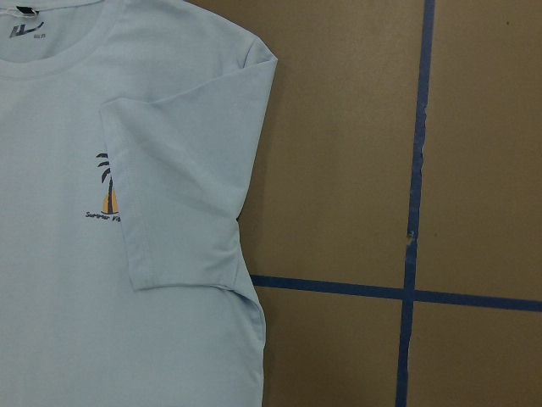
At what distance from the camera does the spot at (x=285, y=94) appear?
37.9cm
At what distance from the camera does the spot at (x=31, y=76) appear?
39.0cm
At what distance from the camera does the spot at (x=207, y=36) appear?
38.4cm
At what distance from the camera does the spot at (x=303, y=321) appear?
36.2cm
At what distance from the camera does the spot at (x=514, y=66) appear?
37.1cm
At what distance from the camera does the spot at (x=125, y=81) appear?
38.5cm
